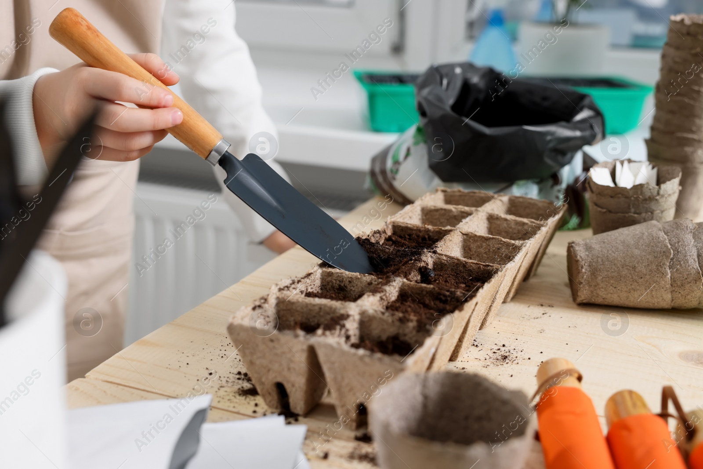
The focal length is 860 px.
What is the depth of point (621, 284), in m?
0.66
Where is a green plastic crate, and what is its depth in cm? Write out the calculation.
Position in the image: (404, 112)
Endpoints: (368, 101), (645, 99)
Apparent span = sqrt((645 - 368)^2 + (101 - 99)^2) = 277 px
True span ≈ 36.0 cm
Depth = focal length * true span / apparent span = 860 * 36.0 / 277 = 111.8 cm
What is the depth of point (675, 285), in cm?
65.3
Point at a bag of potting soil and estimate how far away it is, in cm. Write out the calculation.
Position in the image: (488, 137)
Endpoints: (374, 156), (602, 124)
Apparent span = sqrt((602 - 374)^2 + (156 - 124)^2) = 230 px
True span ≈ 22.8 cm
Depth = focal length * true span / apparent span = 860 * 22.8 / 230 = 85.3 cm
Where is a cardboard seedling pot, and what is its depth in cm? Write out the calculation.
Position in the image: (393, 302)
Endpoints: (253, 380), (562, 206)
Apparent span = sqrt((562 - 253)^2 + (380 - 206)^2) = 355 px
True span ≈ 23.1 cm
Depth = focal length * true span / apparent span = 860 * 23.1 / 355 = 56.0 cm
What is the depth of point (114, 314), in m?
0.91
